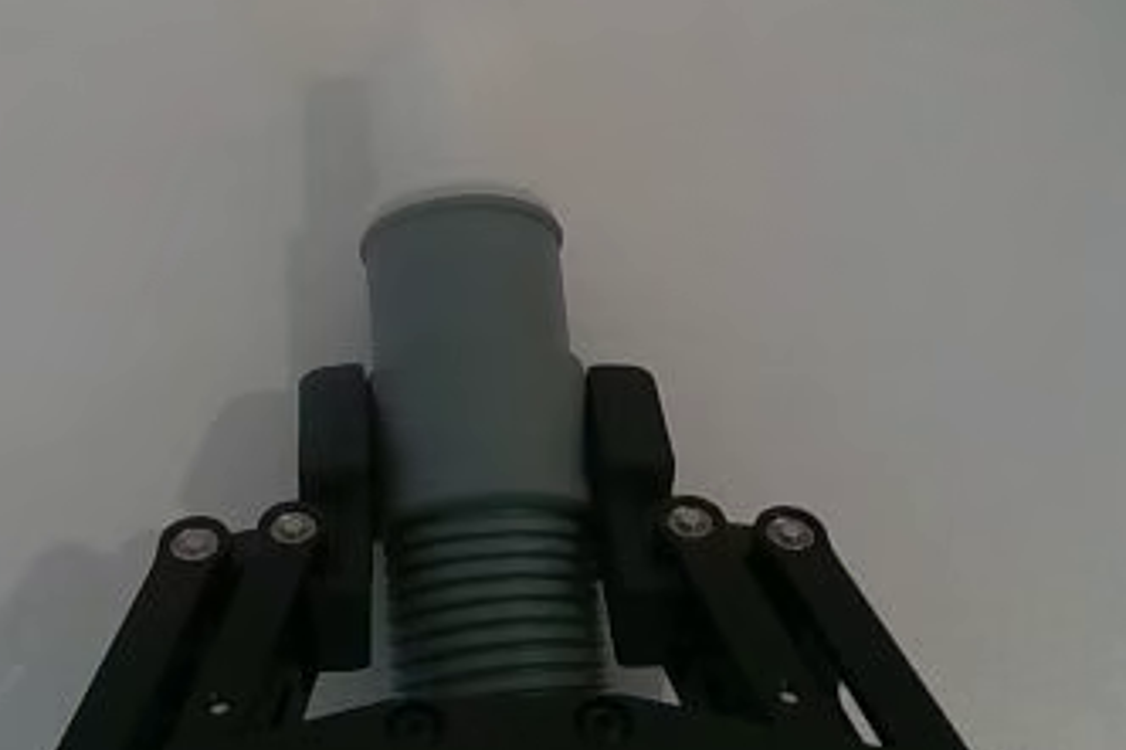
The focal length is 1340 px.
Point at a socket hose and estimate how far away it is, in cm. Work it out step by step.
Pixel: (476, 368)
Endpoints: (381, 450), (580, 436)
Apparent span = sqrt((580 - 381)**2 + (450 - 436)**2) = 199 px
Actual span ~ 2.4 cm
Depth = focal length * actual span / apparent span = 1340 * 2.4 / 199 = 16.2 cm
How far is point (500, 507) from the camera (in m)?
0.153
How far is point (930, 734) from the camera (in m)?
0.122
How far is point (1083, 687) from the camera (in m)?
0.177
